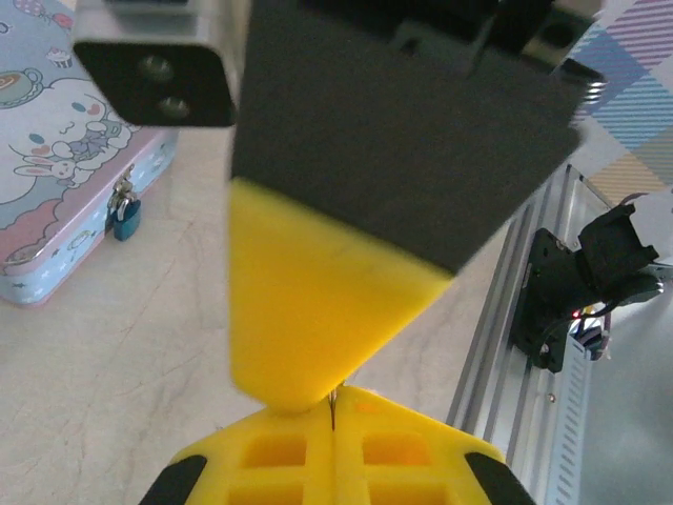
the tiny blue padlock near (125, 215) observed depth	28.9 centimeters
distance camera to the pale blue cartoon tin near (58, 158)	23.6 centimeters
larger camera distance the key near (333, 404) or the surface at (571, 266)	the surface at (571, 266)
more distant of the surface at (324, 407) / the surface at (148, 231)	the surface at (148, 231)
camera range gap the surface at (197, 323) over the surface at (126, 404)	4.2 centimeters
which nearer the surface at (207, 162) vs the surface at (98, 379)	the surface at (98, 379)
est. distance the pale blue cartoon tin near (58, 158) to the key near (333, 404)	23.7 centimeters
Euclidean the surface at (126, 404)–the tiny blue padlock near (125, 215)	12.7 centimeters
